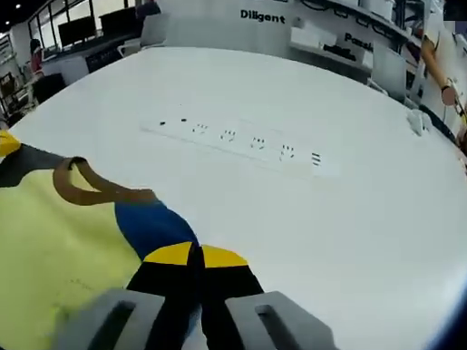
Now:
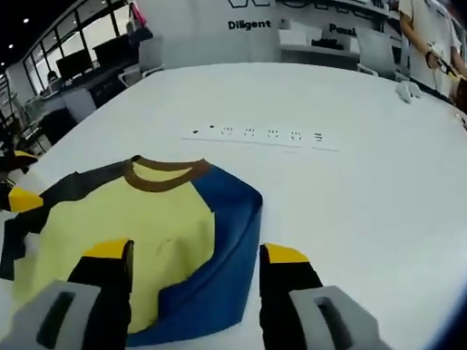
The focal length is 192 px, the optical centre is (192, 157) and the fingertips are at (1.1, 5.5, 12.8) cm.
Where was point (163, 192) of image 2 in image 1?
[80, 206]
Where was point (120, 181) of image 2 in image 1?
[47, 178]
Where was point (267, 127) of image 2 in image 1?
[253, 133]
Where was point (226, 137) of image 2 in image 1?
[196, 137]
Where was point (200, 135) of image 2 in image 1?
[167, 129]
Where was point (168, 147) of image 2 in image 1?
[127, 138]
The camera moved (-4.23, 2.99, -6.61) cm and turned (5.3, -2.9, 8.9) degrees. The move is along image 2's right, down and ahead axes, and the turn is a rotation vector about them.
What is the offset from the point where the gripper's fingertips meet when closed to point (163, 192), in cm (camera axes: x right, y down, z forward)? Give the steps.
In image 1: (80, 206)
Lens distortion: too large to triangulate
Estimated depth ≈ 25.2 cm
Right of the camera ≈ -3.8 cm
Down from the camera ≈ 4.8 cm
From the fingertips = (right, down, depth) - fingertips = (-3.8, 4.8, 25.2) - (1.1, 5.5, 12.8) = (-4.9, -0.7, 12.4) cm
Between the fingers? no
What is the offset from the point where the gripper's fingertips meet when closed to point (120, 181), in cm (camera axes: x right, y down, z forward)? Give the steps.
In image 1: (47, 178)
Lens distortion: too large to triangulate
Estimated depth ≈ 28.8 cm
Right of the camera ≈ -11.5 cm
Down from the camera ≈ 3.9 cm
From the fingertips = (right, down, depth) - fingertips = (-11.5, 3.9, 28.8) - (1.1, 5.5, 12.8) = (-12.6, -1.6, 16.0) cm
Between the fingers? no
